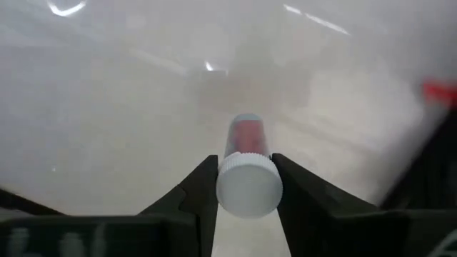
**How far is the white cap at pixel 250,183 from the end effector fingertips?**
The gap between the jaw tips and the white cap at pixel 250,183 is about 2.4 centimetres.

